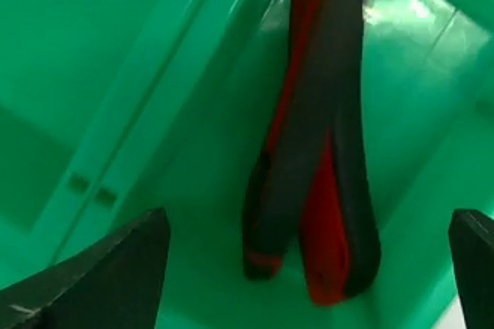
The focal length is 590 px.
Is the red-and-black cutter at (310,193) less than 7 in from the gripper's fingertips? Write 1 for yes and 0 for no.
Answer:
1
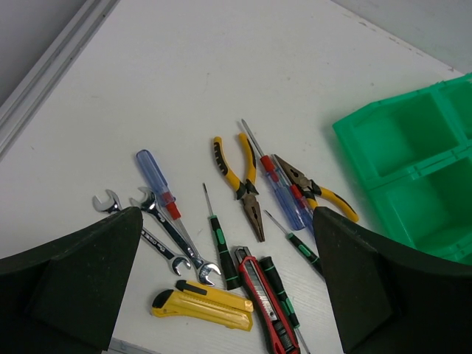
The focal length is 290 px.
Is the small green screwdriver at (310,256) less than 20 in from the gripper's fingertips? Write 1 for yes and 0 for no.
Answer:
1
